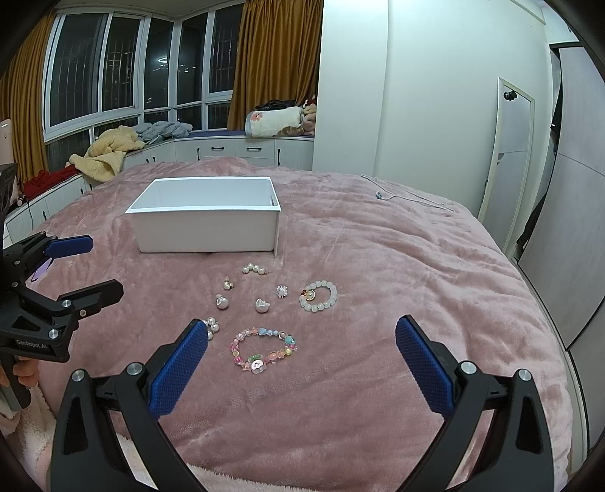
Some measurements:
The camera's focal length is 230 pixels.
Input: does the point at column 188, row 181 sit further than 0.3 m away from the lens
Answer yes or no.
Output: yes
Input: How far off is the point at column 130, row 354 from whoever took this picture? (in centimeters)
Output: 23.0 cm
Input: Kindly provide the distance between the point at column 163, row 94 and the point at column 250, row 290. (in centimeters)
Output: 306.6 cm
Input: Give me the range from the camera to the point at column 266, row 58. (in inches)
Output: 64.5 in
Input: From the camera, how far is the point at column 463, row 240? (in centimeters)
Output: 49.6 cm
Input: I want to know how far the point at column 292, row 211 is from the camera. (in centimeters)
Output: 59.6 cm
